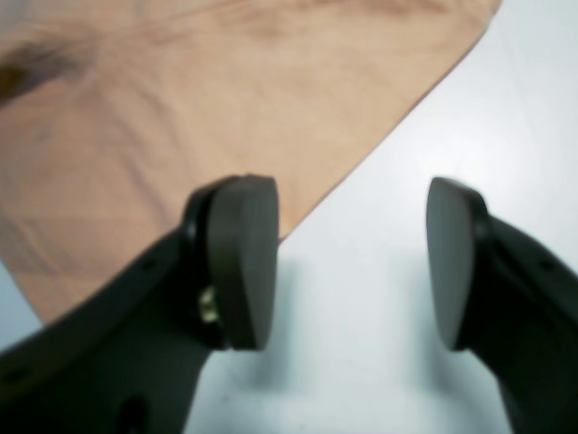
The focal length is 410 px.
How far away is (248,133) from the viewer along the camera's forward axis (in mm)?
164

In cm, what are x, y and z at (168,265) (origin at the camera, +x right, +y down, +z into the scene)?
(-2.3, 1.0, 8.4)

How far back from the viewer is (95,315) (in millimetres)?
71

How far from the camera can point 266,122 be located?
163 mm

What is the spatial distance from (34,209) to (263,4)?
12.5cm

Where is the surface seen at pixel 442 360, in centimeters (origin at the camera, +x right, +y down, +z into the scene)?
(5.3, 5.0, 13.4)

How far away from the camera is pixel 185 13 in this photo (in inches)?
7.10

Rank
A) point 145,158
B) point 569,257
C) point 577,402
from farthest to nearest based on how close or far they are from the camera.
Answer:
point 145,158 > point 569,257 > point 577,402

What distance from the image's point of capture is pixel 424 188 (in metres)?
0.144

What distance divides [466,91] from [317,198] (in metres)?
0.067

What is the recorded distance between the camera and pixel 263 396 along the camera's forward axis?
151 mm

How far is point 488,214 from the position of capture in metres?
0.078

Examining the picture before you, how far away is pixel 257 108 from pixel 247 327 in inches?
3.96

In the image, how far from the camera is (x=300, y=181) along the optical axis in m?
0.156

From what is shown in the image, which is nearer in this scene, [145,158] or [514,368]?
[514,368]

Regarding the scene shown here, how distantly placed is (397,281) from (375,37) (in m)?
0.093

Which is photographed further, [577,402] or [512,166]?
[512,166]

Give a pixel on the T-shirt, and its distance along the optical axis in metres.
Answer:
[207, 70], 0.173 metres
